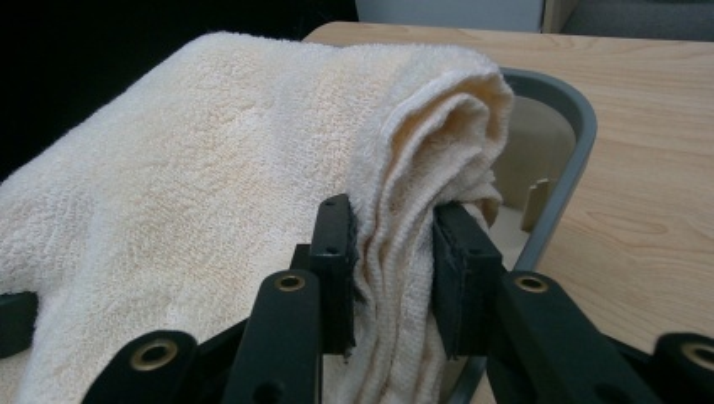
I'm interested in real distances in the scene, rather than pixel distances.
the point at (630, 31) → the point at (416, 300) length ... 1.552m
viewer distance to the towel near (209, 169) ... 0.123m
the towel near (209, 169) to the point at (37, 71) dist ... 0.858m
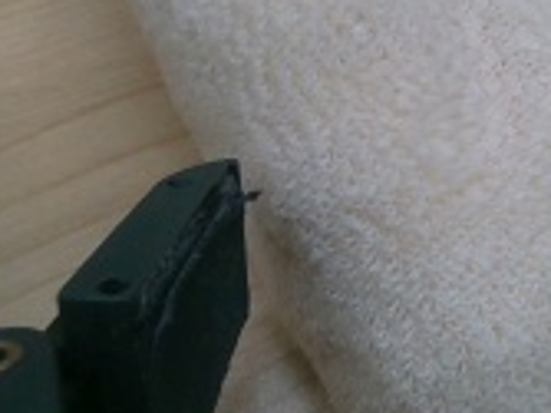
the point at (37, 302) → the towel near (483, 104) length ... 0.084m
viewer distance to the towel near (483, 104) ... 0.090m
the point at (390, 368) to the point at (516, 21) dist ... 0.050m
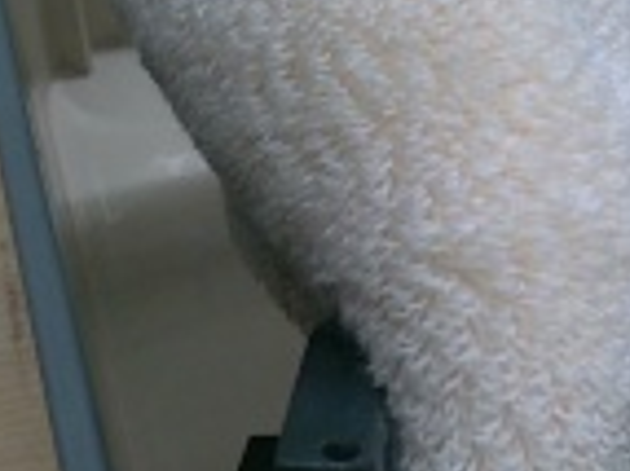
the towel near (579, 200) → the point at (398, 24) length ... 0.023m
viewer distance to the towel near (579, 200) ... 0.087m
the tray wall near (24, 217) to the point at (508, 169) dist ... 0.064m
